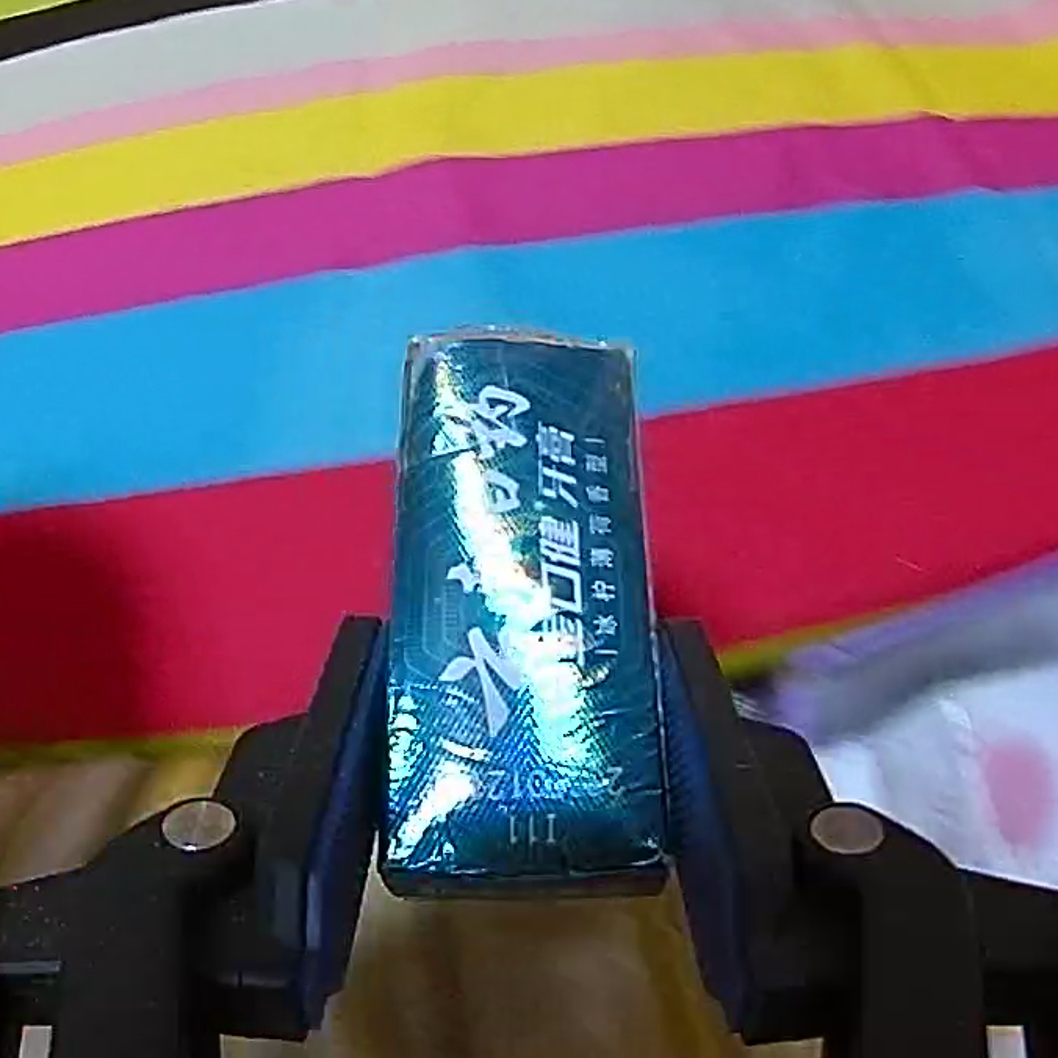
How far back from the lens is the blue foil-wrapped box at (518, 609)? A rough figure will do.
11 centimeters
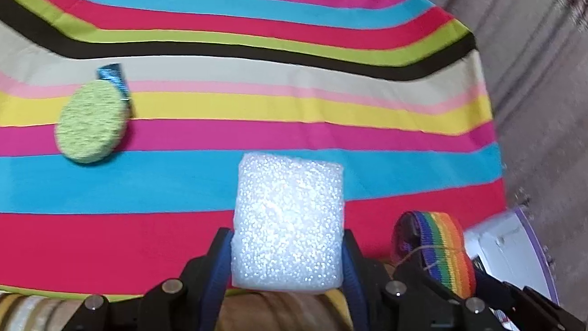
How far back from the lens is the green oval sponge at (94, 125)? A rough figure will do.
20 centimeters
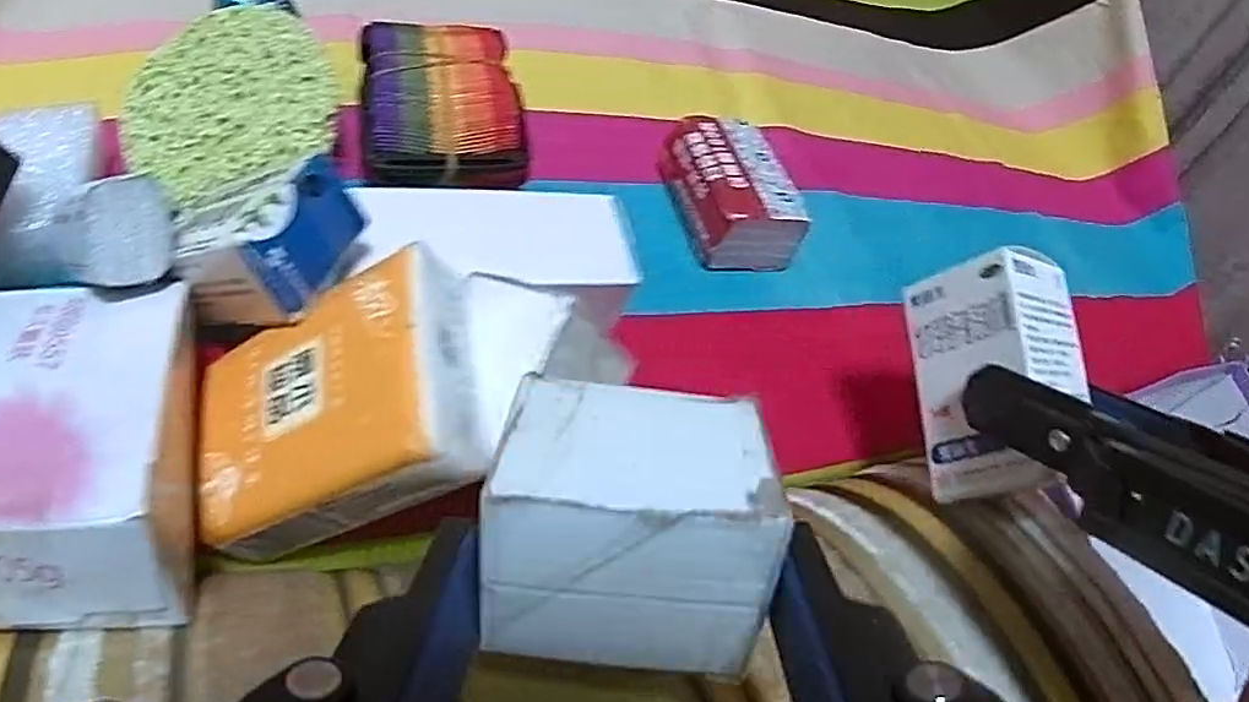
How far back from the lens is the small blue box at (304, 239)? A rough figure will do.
16 centimeters
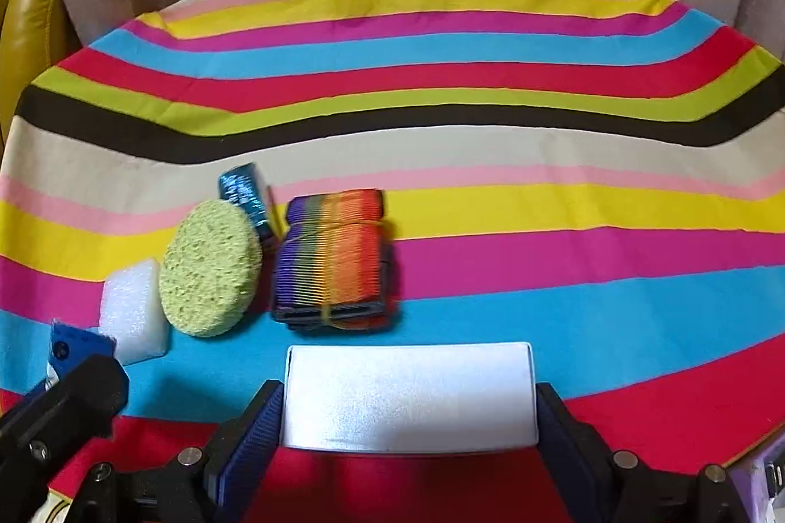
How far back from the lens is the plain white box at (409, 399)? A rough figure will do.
10 centimeters
